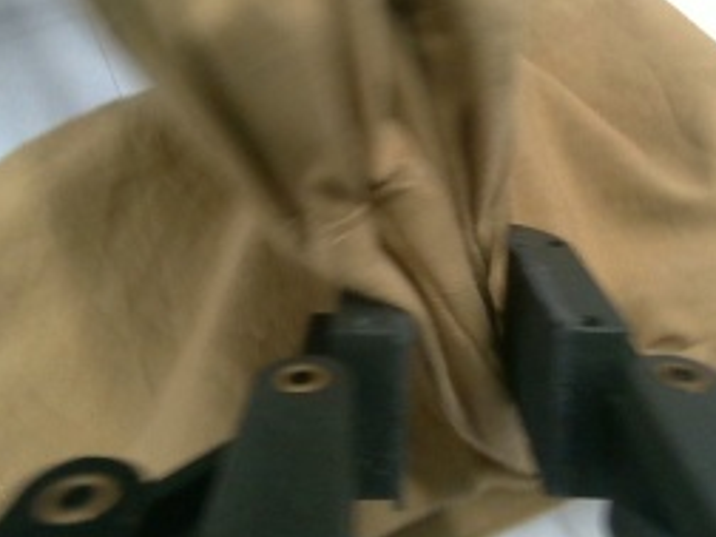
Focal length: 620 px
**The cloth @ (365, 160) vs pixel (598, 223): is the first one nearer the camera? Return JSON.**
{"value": true}

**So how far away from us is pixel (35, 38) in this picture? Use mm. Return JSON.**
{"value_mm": 236}

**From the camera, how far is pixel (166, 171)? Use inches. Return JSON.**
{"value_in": 6.3}

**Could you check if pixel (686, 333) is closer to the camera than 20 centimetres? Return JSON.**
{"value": true}

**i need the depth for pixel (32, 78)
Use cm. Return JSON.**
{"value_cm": 22.4}

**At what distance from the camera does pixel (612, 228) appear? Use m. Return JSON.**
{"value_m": 0.125}

